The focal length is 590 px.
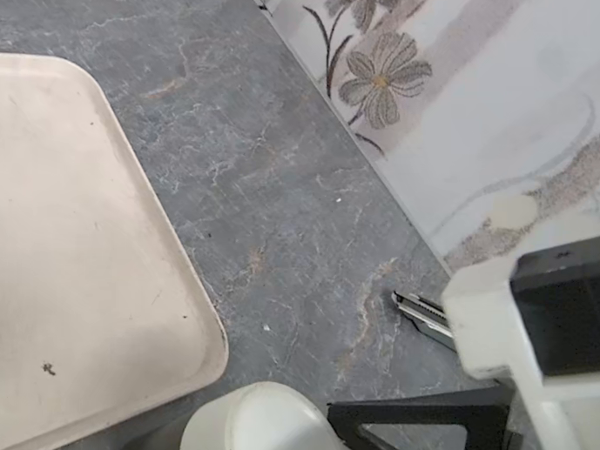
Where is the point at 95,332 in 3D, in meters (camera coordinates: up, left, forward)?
(-0.062, 0.123, 0.338)

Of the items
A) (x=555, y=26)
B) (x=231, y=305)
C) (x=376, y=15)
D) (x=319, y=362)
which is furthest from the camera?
(x=376, y=15)

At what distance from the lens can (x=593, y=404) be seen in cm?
21.0

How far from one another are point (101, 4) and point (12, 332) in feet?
1.162

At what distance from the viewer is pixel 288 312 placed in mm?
475

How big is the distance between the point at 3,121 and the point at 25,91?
1.51 inches

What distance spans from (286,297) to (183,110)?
0.184m

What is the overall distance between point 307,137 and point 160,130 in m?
0.196

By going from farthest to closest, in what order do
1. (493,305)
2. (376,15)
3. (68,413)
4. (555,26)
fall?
(376,15) > (555,26) > (68,413) > (493,305)

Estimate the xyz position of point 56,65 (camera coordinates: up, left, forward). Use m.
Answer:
(0.120, 0.190, 0.434)

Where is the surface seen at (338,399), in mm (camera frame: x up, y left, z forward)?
(-121, -23, 459)

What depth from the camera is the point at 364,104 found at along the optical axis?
0.801 meters

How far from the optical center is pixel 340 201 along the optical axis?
61.9 centimetres

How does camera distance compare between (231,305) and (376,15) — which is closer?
(231,305)

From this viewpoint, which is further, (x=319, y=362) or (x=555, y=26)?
(x=555, y=26)

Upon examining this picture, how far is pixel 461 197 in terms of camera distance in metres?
0.754

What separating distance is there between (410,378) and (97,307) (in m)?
0.286

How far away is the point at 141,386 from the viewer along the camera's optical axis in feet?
1.120

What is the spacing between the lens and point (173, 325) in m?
0.385

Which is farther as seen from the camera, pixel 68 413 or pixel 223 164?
pixel 223 164

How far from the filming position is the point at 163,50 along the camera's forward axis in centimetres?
56.7

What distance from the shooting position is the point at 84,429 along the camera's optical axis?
0.295 meters

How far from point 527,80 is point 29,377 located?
0.586 metres
